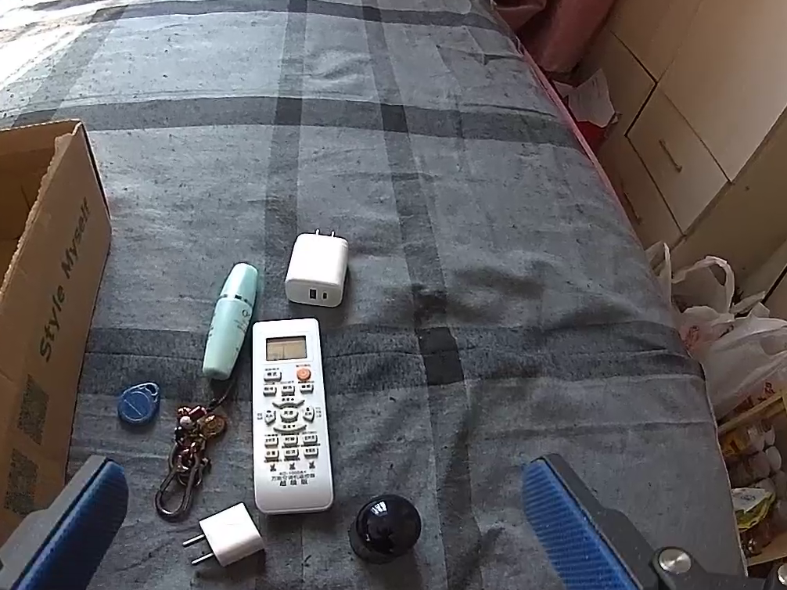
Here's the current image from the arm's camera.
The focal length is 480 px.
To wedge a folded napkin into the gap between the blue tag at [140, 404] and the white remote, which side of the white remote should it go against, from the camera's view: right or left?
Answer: Left
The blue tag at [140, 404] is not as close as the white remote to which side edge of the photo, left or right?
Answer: Right
